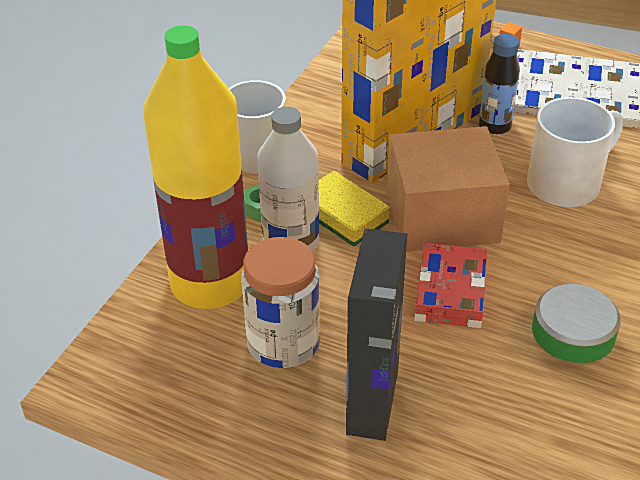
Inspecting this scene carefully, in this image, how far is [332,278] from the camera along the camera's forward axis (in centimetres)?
113.2

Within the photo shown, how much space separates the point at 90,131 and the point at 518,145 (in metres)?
1.440

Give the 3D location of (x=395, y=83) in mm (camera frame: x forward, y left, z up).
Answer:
(1174, -86, 178)

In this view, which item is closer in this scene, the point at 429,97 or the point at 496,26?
the point at 429,97

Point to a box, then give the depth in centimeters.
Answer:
(451, 285), 108.6 centimeters

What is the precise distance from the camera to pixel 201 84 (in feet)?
3.062

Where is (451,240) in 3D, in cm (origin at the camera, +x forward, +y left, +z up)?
(115.6, -14.7, -0.1)

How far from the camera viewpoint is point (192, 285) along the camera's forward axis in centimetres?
107.8

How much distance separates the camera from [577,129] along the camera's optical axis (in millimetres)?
1236

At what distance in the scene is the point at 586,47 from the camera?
145.7cm

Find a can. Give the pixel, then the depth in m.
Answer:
(576, 323), 1.034 m

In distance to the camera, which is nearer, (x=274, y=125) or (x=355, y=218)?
(x=274, y=125)

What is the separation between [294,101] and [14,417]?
88.2cm

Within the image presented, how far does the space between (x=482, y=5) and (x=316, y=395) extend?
0.515m

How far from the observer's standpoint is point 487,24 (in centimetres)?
125.0

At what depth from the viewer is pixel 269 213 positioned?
111.6 centimetres

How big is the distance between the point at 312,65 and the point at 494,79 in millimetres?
284

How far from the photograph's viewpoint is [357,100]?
1187 mm

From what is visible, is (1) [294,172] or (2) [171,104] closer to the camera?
(2) [171,104]
